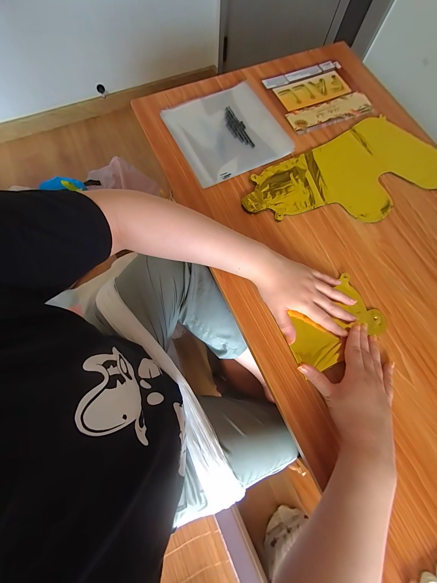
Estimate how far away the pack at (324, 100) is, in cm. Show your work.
Endpoints: (262, 80), (372, 110)
True size ~ 25.3 cm
Apparent size = sqrt((372 - 262)**2 + (110 - 80)**2) = 114 px
Focal length ~ 230 px
Depth = focal length * true size / apparent size = 230 * 25.3 / 114 = 51.0 cm
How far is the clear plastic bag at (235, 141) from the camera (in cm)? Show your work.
Endpoints: (181, 151), (271, 114)
True size ~ 19.5 cm
Apparent size = sqrt((271 - 181)**2 + (151 - 114)**2) = 97 px
Depth = focal length * true size / apparent size = 230 * 19.5 / 97 = 46.2 cm
